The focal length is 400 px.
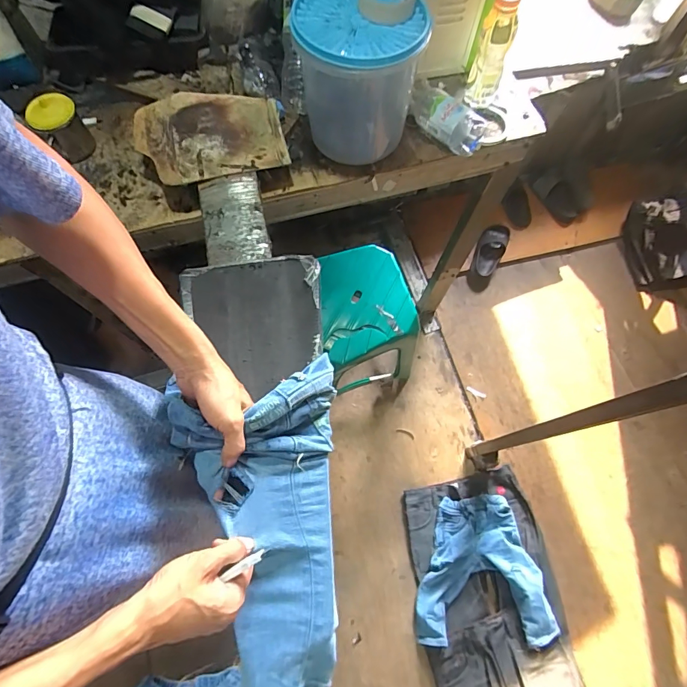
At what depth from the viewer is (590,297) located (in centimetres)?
155.0

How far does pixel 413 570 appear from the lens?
127.4cm

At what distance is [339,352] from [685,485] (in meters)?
1.35

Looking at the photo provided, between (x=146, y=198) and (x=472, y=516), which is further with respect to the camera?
(x=472, y=516)

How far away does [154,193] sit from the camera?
0.68 metres

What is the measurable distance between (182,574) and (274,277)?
369 millimetres

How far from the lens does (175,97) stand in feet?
2.18

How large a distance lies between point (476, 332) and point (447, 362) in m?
0.16

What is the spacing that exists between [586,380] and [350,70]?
1521mm

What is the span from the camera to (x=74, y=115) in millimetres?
665

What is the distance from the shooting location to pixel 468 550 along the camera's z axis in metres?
1.25

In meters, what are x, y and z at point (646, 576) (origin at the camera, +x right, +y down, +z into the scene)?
(0.959, 0.739, 1.295)

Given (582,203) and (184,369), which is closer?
(184,369)

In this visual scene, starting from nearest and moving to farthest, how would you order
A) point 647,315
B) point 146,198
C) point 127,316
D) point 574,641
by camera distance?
point 127,316 → point 146,198 → point 574,641 → point 647,315

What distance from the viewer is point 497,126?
73.8cm

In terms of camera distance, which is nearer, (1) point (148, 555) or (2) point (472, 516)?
(1) point (148, 555)

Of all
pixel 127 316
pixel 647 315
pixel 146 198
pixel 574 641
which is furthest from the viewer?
pixel 647 315

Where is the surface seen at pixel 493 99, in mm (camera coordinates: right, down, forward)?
(282, -459, 746)

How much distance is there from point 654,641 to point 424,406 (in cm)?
96.5

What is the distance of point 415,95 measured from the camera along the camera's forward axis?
73.0 centimetres

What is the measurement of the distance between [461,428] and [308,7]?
1260mm

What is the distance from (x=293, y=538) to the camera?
0.45 m

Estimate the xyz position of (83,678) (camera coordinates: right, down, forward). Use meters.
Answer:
(-0.202, 0.260, 0.304)
